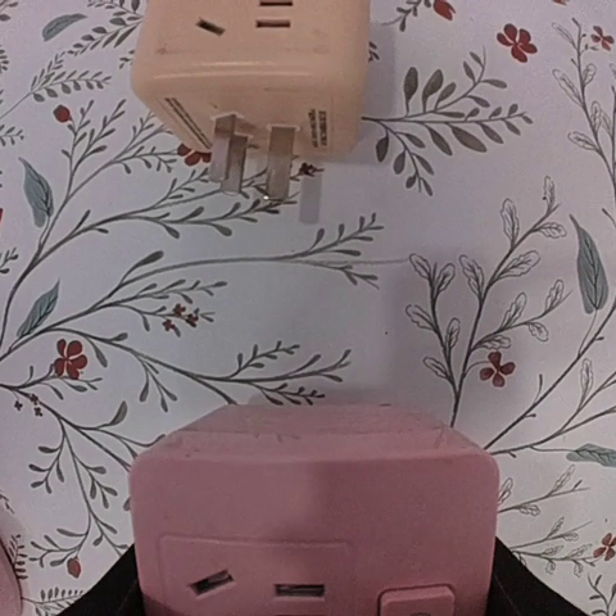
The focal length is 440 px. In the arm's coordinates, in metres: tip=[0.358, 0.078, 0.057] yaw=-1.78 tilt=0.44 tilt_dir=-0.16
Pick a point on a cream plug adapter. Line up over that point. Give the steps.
Cream plug adapter: at (256, 64)
Going straight down, the gripper lands at: (316, 462)
Error right in the picture ≈ -0.009 m
Error up in the picture ≈ 0.105 m
Picture right, in the arm's axes = (cos(yaw), sin(yaw)) = (cos(-1.78), sin(-1.78)) = (-0.208, -0.978)
Picture up, in the arm's axes = (-sin(yaw), cos(yaw)) = (0.978, -0.208)
Move = error right × picture right + error up × picture up = -0.009 × (-0.208, -0.978) + 0.105 × (0.978, -0.208) = (0.105, -0.013) m
Goal = tip + move = (0.358, 0.078) + (0.105, -0.013) = (0.463, 0.065) m
Length of the move = √(0.105² + (-0.013)²) = 0.106 m
Lined up before the move (within 0.02 m)? 0.106 ≥ 0.02, so no
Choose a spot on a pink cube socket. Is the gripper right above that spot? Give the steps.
Pink cube socket: at (313, 501)
Going straight down, the gripper lands at: (316, 462)
Error right in the picture ≈ 0.002 m
Error up in the picture ≈ 0.025 m (as if seen from straight overhead; perspective puts the point's pixel below the landing spot)
Picture right, in the arm's axes = (cos(yaw), sin(yaw)) = (cos(-1.78), sin(-1.78)) = (-0.208, -0.978)
Picture up, in the arm's axes = (-sin(yaw), cos(yaw)) = (0.978, -0.208)
Move = error right × picture right + error up × picture up = 0.002 × (-0.208, -0.978) + 0.025 × (0.978, -0.208) = (0.024, -0.007) m
Goal = tip + move = (0.358, 0.078) + (0.024, -0.007) = (0.382, 0.071) m
Length of the move = √(0.024² + (-0.007)²) = 0.025 m
Lined up (within 0.02 m)? 0.025 ≥ 0.02, so no
